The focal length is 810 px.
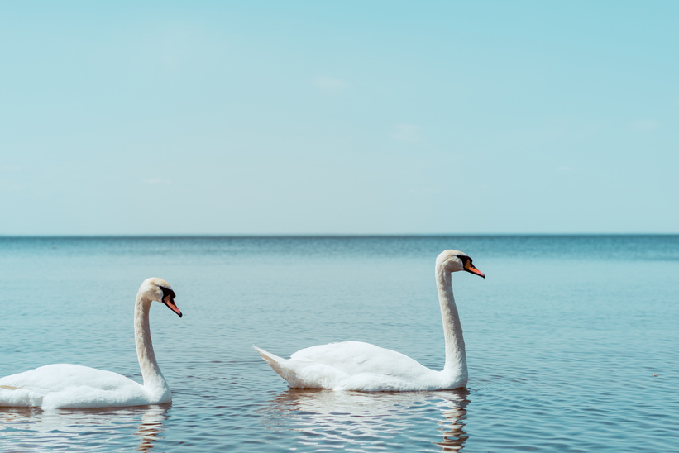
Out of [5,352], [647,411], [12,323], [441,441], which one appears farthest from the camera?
[12,323]

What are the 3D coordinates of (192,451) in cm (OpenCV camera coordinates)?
(-156, 239, 863)

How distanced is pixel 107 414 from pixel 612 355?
10.1 m

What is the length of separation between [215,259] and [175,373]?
63373 mm

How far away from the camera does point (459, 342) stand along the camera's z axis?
12.3 m

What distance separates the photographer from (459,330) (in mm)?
12453

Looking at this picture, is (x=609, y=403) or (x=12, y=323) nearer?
(x=609, y=403)

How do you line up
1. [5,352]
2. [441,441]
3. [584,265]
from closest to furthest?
[441,441]
[5,352]
[584,265]

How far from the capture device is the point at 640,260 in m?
73.5

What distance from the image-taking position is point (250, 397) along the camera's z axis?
11.7 meters

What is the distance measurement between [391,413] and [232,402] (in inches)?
90.8

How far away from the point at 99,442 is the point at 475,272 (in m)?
5.84

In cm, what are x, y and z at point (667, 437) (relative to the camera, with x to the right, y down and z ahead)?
(378, 243, 926)

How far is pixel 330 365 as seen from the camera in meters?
12.1

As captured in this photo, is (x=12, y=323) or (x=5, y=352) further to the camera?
(x=12, y=323)

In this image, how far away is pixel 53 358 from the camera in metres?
15.9

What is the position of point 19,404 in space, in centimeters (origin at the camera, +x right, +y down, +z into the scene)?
(-415, 231, 1059)

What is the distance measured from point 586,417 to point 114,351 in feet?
33.2

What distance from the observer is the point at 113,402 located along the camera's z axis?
10.6m

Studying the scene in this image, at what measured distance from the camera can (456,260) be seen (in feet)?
41.8

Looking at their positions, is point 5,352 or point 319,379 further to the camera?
point 5,352

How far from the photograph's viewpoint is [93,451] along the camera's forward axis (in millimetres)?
8595

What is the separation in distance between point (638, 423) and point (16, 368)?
10525 millimetres
